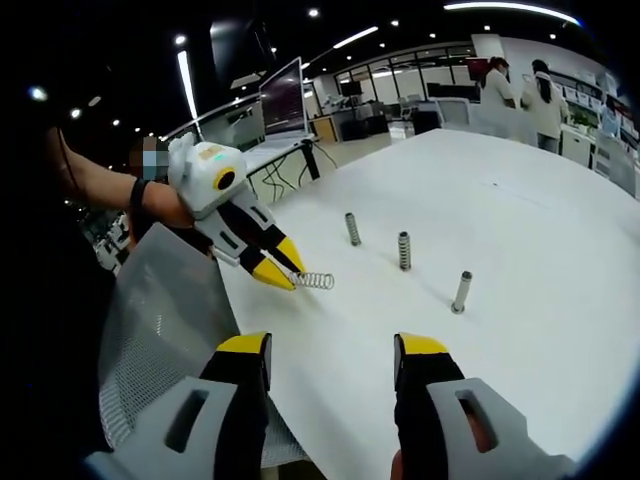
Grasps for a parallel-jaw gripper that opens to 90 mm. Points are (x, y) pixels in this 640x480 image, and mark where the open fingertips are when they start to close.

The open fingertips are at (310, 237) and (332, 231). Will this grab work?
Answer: No

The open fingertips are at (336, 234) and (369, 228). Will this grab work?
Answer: Yes

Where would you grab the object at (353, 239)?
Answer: [[340, 233], [364, 228]]

